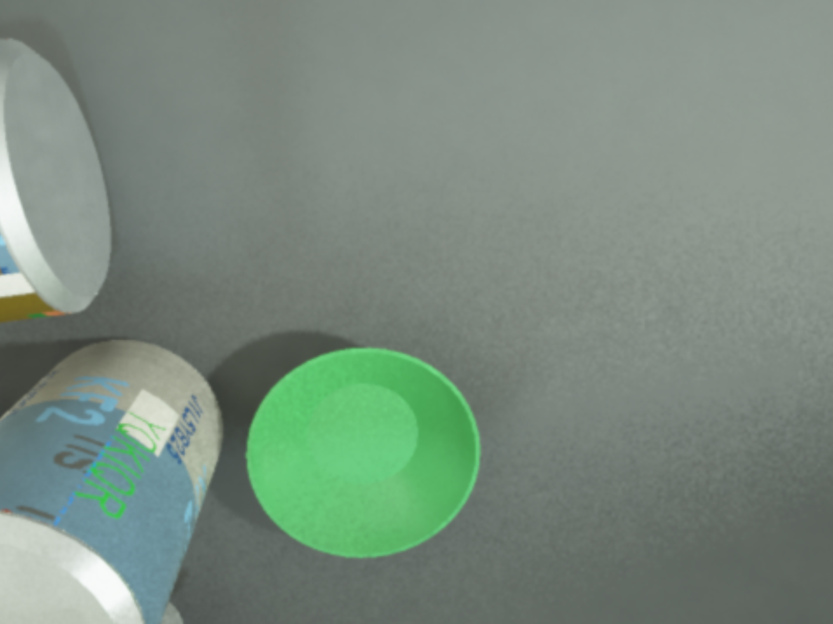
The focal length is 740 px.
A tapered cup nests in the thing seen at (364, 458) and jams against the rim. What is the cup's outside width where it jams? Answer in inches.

3.1 inches

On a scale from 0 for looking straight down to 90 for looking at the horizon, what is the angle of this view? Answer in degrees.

17 deg

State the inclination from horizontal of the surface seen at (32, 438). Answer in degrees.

90 deg

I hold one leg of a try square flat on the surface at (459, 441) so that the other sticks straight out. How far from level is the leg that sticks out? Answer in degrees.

43 deg

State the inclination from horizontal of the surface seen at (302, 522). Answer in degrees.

49 deg

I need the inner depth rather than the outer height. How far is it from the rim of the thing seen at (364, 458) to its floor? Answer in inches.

0.7 inches

